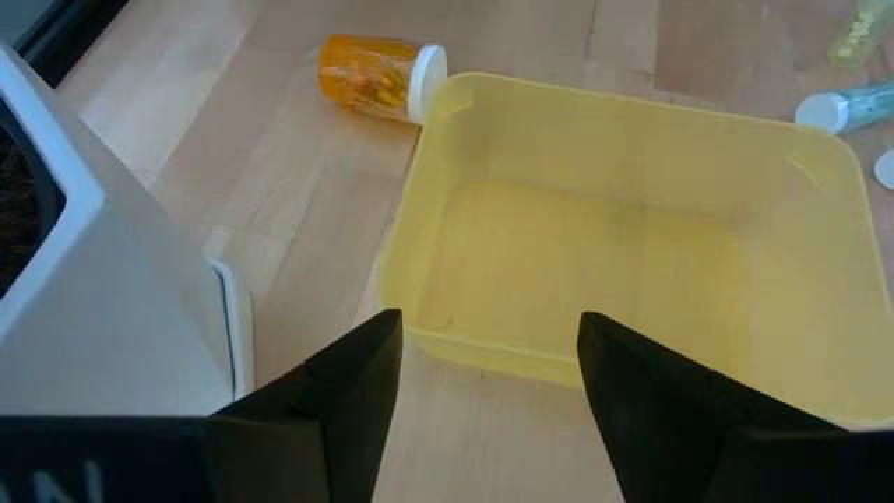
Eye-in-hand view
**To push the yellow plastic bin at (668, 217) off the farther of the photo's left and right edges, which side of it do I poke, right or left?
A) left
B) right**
B)

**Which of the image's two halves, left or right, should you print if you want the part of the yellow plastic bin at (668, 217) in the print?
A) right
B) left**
A)

